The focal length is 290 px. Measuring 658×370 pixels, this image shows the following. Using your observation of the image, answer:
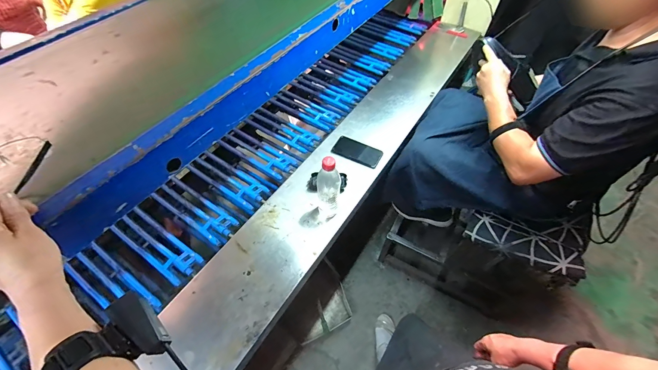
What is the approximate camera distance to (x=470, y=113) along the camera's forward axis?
1.026 m

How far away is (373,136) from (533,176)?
0.486m

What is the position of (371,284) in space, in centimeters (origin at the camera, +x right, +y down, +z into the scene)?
(20.5, 47.5, 140.7)

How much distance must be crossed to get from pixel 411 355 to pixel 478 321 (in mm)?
683

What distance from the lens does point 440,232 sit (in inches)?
51.46

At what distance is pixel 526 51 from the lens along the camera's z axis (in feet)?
5.932

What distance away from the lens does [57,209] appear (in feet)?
1.261

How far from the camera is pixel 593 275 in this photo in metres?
1.475

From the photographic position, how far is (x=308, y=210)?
0.855 metres

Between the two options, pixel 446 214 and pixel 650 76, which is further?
pixel 446 214

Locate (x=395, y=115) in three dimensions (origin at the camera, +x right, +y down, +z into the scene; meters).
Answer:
(0.246, -0.258, 1.086)

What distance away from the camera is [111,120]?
1.713 feet

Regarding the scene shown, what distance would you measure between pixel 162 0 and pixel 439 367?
3.631ft

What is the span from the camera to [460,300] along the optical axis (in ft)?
4.379

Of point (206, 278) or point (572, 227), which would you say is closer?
point (206, 278)

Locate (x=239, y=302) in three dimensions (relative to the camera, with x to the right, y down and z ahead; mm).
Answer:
(-213, 281, 704)

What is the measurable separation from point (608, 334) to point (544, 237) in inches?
32.30

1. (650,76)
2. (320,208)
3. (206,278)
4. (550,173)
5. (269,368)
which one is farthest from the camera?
(269,368)

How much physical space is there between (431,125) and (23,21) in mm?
1913

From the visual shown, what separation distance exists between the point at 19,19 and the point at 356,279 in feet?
6.449

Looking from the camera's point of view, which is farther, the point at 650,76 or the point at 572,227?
the point at 572,227

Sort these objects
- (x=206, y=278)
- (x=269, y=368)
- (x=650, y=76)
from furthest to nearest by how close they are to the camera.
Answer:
1. (x=269, y=368)
2. (x=206, y=278)
3. (x=650, y=76)

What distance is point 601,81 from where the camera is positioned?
1.891 ft
